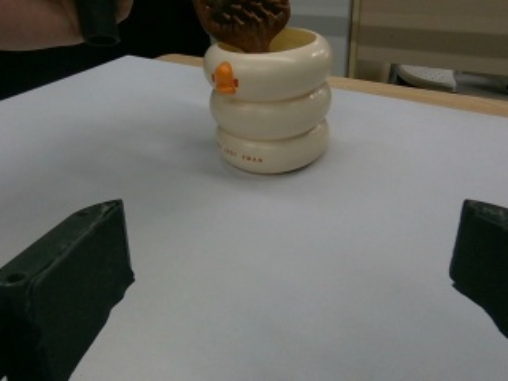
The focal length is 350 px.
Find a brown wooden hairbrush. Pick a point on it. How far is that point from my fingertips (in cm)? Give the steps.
Where the fingertips would meet: at (285, 210), depth: about 11.2 cm
Brown wooden hairbrush: at (243, 23), depth: about 26.8 cm
Forward = object depth - fingertip depth = 26.8 - 11.2 = 15.6 cm
Right of the fingertips: about -2.0 cm
Down from the fingertips: about -13.6 cm
Straight-line distance = sqrt(forward^2 + right^2 + down^2) = sqrt(15.6^2 + (-2.0)^2 + (-13.6)^2) = 20.8 cm
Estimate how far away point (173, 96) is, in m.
0.46
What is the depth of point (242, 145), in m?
0.28
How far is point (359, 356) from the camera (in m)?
0.17
